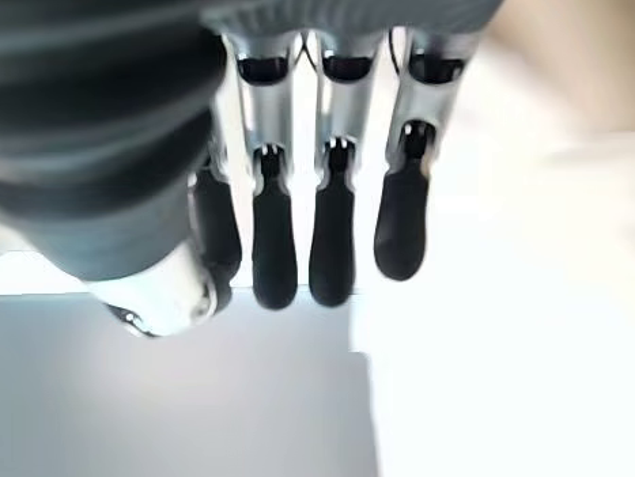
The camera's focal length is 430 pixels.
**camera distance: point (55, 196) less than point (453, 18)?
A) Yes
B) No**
A

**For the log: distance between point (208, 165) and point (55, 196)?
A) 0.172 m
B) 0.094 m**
B

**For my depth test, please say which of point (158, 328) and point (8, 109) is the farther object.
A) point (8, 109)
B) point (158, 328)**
B

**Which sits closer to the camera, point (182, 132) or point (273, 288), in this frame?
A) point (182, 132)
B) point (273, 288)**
A

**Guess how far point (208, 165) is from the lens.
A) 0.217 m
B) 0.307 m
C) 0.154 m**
C

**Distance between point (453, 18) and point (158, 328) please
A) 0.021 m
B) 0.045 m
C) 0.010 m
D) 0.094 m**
D

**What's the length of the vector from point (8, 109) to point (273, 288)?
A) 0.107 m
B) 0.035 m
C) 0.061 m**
A

